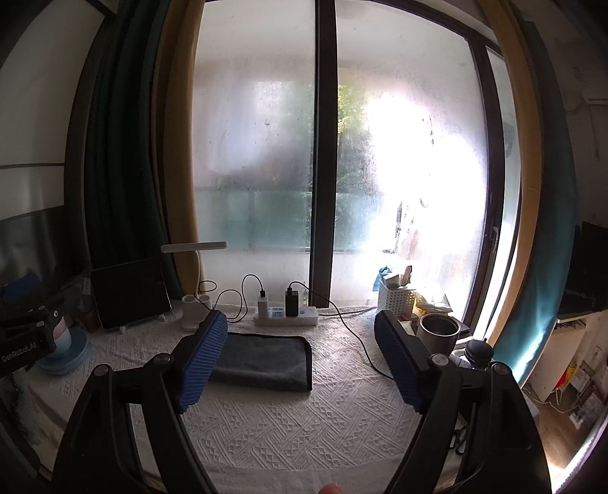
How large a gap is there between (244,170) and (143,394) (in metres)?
0.798

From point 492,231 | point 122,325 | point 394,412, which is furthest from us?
point 492,231

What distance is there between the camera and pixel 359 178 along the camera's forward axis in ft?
2.530

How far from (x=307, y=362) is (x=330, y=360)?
59 mm

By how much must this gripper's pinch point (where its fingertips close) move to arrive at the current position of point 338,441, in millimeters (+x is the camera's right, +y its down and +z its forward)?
(62, 287, 163)

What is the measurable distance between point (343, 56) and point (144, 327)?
1137 millimetres

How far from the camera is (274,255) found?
0.861 m

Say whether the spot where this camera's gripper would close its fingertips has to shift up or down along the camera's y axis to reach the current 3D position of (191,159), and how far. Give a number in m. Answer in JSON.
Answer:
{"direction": "up", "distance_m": 0.296}

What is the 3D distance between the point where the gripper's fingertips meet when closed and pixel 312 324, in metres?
0.574

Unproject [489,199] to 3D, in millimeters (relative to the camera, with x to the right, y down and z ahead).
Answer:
(858, -229, 793)

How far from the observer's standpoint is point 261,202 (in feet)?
2.641

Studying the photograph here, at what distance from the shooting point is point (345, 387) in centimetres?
42.3

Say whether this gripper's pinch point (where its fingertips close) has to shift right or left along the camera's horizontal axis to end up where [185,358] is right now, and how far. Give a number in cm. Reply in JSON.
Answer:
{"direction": "left", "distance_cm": 4.6}

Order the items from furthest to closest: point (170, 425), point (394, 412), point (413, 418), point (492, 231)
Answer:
1. point (492, 231)
2. point (394, 412)
3. point (413, 418)
4. point (170, 425)

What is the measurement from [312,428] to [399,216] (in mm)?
745

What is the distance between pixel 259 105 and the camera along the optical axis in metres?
0.708

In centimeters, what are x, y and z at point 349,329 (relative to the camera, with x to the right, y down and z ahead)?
(13.5, 22.1, 61.5)

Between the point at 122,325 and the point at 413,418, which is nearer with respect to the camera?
the point at 413,418

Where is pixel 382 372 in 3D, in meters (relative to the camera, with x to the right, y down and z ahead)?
(0.186, 0.279, 0.459)

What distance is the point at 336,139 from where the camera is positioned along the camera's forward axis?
71.6 cm

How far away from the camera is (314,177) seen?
2.535ft

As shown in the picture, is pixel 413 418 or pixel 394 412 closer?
pixel 413 418

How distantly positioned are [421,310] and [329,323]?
11.63 inches

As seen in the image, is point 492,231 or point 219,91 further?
point 492,231

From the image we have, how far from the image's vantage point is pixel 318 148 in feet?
2.374

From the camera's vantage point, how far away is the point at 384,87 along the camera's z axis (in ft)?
2.227

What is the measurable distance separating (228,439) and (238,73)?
1.048m
